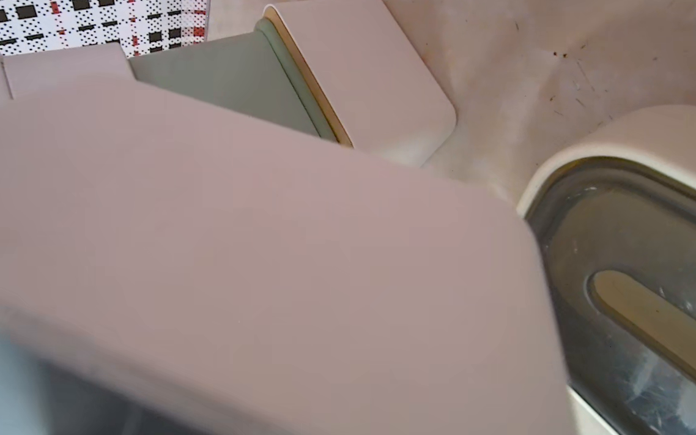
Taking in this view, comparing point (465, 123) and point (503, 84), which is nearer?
point (503, 84)

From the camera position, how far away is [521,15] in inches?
9.55

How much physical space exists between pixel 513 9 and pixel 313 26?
0.123m

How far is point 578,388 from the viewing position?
210mm

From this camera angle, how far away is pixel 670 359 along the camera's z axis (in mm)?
177

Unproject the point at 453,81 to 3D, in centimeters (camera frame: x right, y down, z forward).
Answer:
(7.3, -9.1, 29.4)

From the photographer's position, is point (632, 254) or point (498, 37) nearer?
point (632, 254)

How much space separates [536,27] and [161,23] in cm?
61.7

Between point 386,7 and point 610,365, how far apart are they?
0.848 feet

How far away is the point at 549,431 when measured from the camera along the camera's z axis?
69 mm

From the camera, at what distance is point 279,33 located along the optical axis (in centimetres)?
26.9

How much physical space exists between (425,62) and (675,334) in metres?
0.213

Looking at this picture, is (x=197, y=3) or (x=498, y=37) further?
(x=197, y=3)

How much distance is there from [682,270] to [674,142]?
0.141ft

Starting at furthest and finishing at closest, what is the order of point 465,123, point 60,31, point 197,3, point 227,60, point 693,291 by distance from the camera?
point 197,3
point 60,31
point 465,123
point 227,60
point 693,291

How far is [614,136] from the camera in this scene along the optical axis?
0.163 m

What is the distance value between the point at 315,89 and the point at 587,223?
0.162 metres

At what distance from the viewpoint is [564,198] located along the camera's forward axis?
18.4 cm

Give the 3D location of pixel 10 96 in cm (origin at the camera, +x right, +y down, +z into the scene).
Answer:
(-17.3, -5.8, 19.4)

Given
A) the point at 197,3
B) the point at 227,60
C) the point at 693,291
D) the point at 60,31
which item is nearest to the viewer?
the point at 693,291

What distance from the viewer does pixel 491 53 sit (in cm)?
26.5

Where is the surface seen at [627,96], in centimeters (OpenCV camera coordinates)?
(13.9, -5.7, 21.6)

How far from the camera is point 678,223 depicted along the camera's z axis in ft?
0.506
